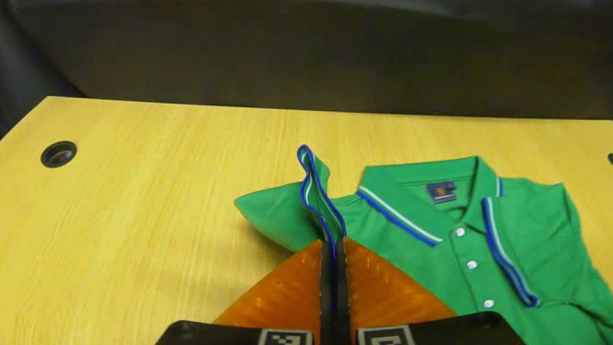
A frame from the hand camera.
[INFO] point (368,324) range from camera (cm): 8.3
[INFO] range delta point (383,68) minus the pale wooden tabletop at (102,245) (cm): 7.9
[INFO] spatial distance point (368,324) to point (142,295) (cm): 22.1
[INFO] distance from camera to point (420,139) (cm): 36.0
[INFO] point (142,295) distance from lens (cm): 21.4
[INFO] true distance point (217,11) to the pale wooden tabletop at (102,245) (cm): 29.7
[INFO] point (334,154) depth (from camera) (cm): 33.9
